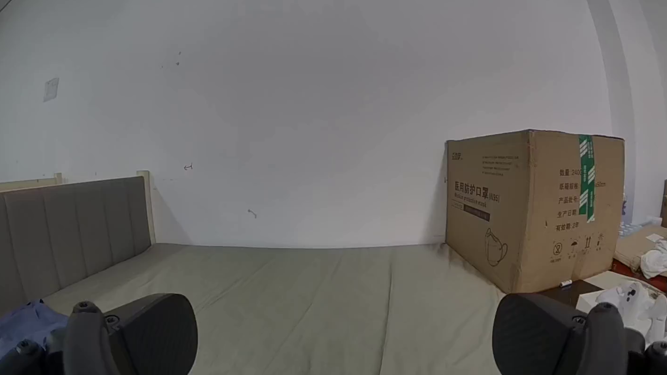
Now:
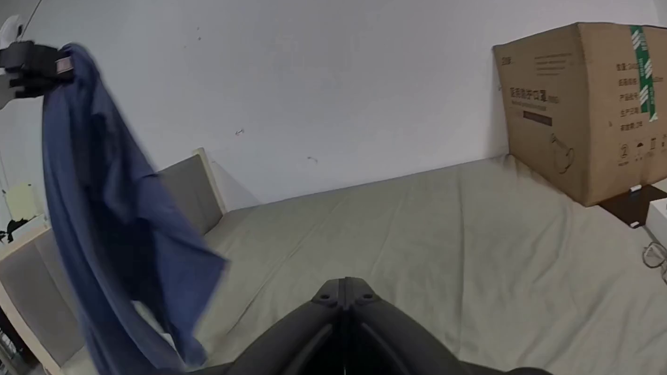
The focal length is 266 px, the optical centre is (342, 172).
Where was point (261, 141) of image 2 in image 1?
[206, 182]
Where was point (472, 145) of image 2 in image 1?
[410, 229]
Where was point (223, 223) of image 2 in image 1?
[150, 253]
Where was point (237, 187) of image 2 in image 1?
[172, 221]
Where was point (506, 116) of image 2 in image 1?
[448, 207]
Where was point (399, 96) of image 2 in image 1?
[349, 171]
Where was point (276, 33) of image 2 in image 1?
[250, 82]
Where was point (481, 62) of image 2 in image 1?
[433, 153]
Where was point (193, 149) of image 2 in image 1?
[139, 170]
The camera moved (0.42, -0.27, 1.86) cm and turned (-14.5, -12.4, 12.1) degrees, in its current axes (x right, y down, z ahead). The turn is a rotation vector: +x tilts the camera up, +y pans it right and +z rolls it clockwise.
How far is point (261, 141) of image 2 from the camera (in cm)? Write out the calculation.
Match in image 1: (206, 182)
Lens distortion: too large to triangulate
Depth by eye ~ 126.9 cm
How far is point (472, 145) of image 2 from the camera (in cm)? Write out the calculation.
Match in image 1: (410, 229)
Lens distortion: too large to triangulate
Depth by eye ~ 112.8 cm
